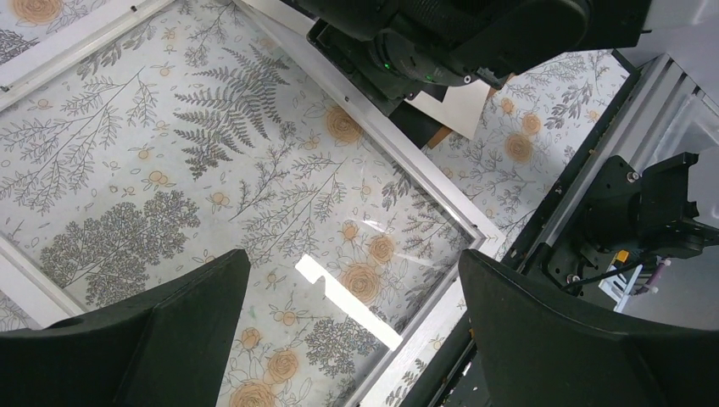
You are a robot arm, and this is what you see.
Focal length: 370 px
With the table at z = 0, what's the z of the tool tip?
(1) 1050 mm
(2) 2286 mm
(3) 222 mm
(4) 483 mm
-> 3
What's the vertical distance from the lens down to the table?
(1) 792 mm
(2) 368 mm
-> 2
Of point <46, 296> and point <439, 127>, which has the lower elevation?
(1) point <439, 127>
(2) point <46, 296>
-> 1
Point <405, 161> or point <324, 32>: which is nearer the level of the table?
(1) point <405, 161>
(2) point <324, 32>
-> 1
